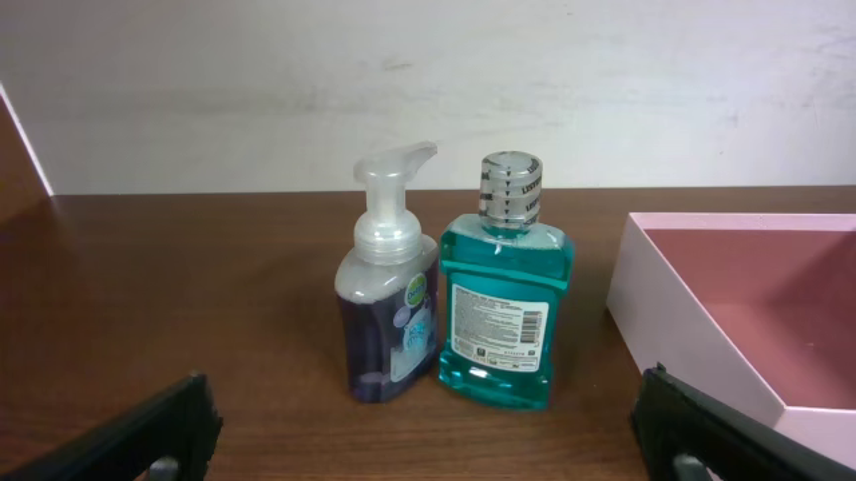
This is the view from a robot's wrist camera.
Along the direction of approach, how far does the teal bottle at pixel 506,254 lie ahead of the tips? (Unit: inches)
approx. 5.4 inches
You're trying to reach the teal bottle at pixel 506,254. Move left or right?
right
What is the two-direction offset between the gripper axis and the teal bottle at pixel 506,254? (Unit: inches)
right by 1.7 inches, then down by 1.5 inches
